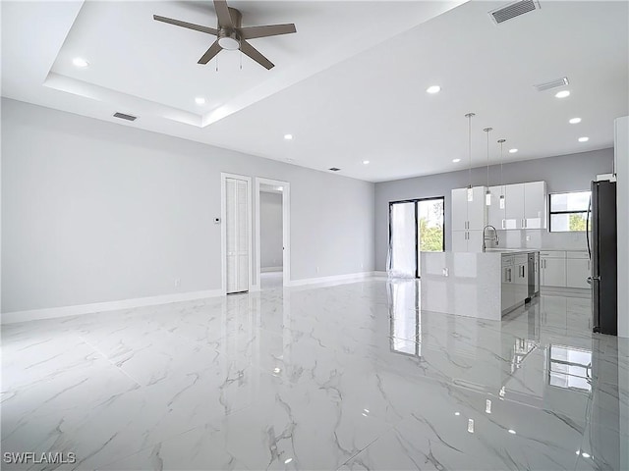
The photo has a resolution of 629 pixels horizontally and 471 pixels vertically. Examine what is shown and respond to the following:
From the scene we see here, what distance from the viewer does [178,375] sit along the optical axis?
2740 mm

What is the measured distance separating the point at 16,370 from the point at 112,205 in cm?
320

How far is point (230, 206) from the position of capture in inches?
282

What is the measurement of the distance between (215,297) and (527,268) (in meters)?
5.52

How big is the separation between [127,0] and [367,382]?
3.74m

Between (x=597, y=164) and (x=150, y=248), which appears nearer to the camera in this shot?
(x=150, y=248)

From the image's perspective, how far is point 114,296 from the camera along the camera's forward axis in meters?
5.54

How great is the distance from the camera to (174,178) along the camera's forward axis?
6.32m

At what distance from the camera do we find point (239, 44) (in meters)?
3.31

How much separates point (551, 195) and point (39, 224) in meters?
9.50

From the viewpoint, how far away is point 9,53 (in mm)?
3619

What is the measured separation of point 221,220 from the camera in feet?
22.9

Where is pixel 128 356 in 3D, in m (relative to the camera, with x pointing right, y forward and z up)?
(-1.71, 3.23, -1.12)

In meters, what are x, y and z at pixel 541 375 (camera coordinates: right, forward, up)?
(1.74, 2.69, -1.07)

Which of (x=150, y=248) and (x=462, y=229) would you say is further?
(x=462, y=229)

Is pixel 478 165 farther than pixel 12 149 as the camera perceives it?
Yes

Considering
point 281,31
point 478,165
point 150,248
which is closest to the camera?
point 281,31

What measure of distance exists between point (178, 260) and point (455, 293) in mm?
4663

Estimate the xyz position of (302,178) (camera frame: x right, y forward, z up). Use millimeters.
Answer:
(-310, 8844, 1449)

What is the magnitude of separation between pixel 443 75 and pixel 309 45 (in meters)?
1.56

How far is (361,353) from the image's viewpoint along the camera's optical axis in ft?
10.5

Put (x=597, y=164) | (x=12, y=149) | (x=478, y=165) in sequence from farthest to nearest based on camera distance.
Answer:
(x=478, y=165) > (x=597, y=164) > (x=12, y=149)

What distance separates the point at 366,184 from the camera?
35.6 ft
